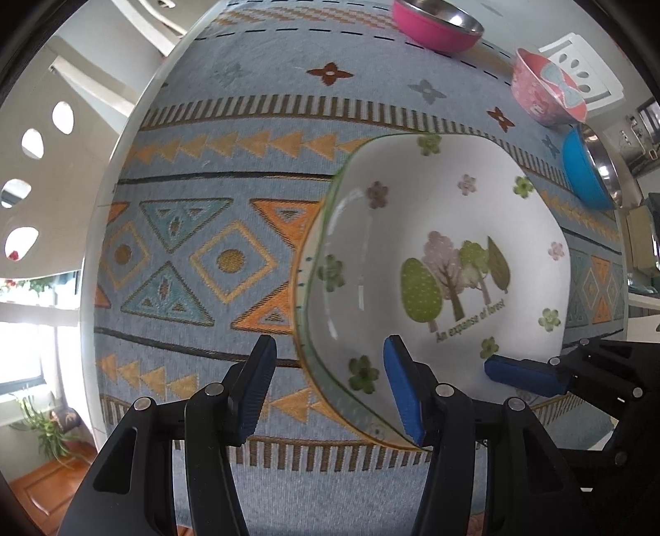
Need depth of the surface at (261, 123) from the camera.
17.6 centimetres
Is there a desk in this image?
yep
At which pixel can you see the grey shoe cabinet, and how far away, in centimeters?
There isn't a grey shoe cabinet in this view.
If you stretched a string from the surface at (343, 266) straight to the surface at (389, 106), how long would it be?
15.9 centimetres
